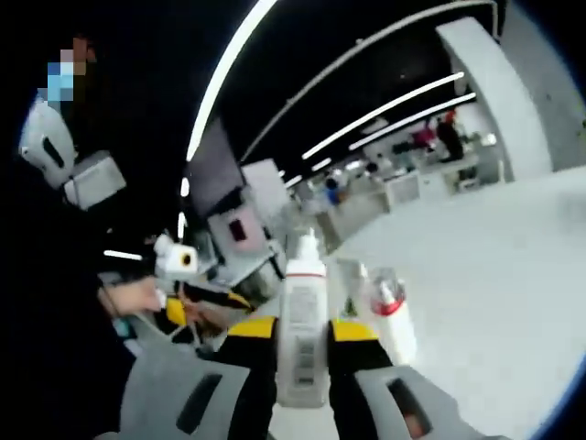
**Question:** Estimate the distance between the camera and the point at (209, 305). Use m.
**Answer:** 0.34m

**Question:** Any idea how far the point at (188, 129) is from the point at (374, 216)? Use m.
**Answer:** 3.08m

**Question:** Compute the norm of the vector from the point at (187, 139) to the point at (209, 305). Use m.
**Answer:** 3.14m

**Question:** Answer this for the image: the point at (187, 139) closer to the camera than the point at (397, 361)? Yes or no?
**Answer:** no

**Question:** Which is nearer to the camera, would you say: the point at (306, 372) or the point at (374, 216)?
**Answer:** the point at (306, 372)

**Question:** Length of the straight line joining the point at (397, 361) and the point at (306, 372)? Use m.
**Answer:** 0.23m

